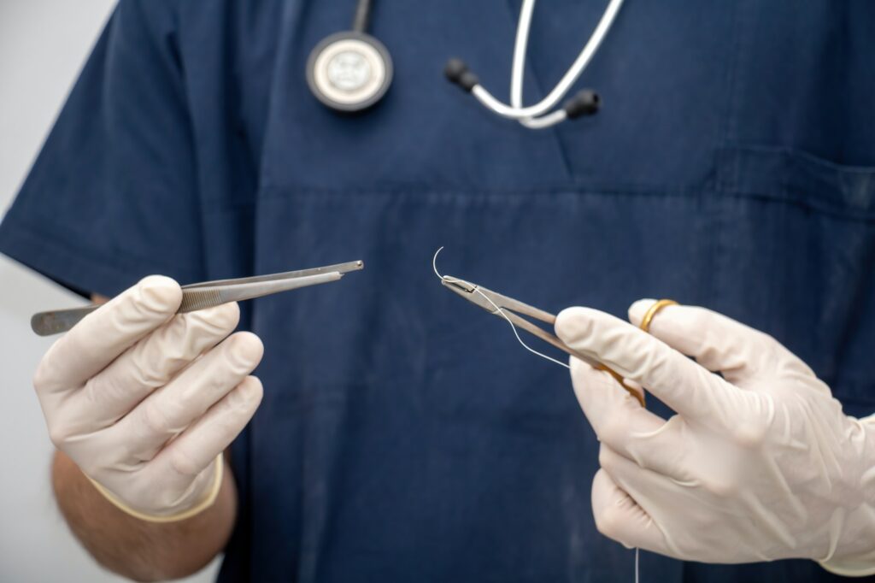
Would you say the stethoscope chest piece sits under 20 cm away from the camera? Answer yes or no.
No.

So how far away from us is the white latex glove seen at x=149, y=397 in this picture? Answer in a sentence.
It's 41.5 cm away.

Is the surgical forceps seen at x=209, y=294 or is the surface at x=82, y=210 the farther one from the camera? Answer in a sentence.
The surface at x=82, y=210 is further.

